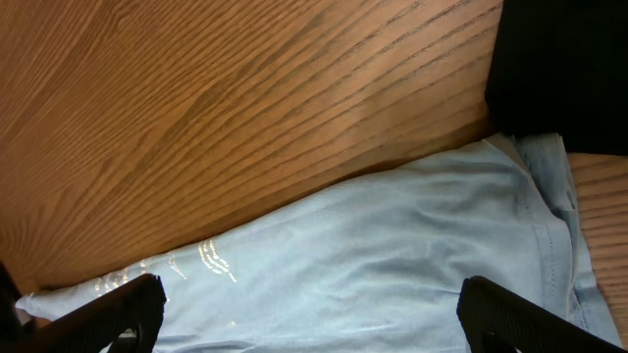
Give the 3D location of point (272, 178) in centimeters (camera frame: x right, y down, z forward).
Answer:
(-3.0, 0.3, 24.8)

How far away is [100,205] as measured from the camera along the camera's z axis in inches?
14.11

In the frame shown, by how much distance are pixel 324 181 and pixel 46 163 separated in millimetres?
354

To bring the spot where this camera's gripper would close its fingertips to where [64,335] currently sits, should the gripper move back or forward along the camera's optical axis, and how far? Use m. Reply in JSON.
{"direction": "back", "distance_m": 0.036}

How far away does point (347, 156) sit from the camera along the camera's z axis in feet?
0.708

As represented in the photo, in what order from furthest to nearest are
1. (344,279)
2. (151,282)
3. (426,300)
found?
(344,279), (426,300), (151,282)

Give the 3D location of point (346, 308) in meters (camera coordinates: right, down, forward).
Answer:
(0.029, 0.107, 0.254)

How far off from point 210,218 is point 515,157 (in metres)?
0.241

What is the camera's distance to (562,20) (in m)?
0.143

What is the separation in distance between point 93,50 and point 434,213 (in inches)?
12.18

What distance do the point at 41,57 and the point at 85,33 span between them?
77 mm

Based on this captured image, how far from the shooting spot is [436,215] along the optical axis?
20.2 cm

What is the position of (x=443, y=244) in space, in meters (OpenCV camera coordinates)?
(0.086, 0.045, 0.206)

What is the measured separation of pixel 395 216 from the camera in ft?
0.701

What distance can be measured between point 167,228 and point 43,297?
0.297m

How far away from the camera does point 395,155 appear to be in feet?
0.668

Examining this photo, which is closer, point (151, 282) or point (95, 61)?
point (151, 282)

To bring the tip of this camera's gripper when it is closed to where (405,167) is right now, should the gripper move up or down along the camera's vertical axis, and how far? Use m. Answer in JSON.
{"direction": "up", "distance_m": 0.040}

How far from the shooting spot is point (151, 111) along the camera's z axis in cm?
27.4

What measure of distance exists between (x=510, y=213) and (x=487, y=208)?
12mm

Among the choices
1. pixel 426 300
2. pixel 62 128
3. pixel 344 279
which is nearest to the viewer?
pixel 426 300

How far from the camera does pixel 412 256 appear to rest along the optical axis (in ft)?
0.715

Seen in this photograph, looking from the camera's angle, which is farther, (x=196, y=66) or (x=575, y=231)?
(x=196, y=66)

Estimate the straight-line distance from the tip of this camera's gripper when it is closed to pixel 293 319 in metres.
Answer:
0.211

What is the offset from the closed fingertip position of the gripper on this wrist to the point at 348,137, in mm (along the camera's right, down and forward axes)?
(25, -60, 116)

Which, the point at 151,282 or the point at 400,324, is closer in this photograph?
the point at 151,282

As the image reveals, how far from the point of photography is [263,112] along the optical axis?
0.229 meters
